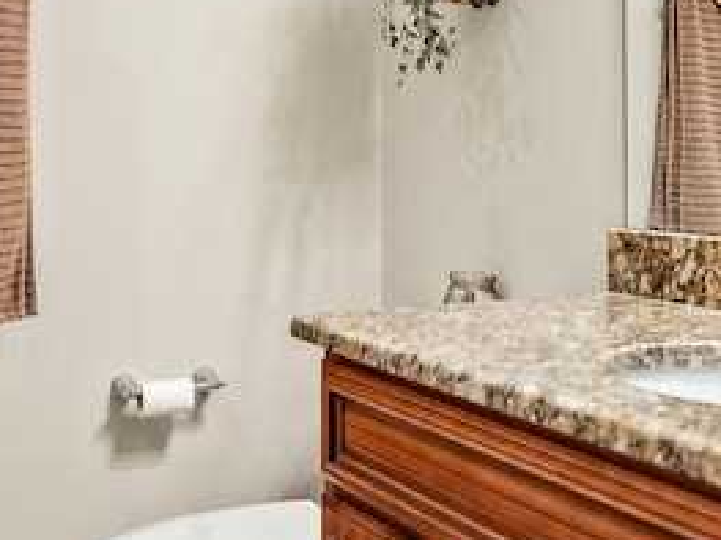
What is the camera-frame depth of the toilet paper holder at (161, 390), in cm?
227.0
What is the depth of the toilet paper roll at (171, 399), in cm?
224.0
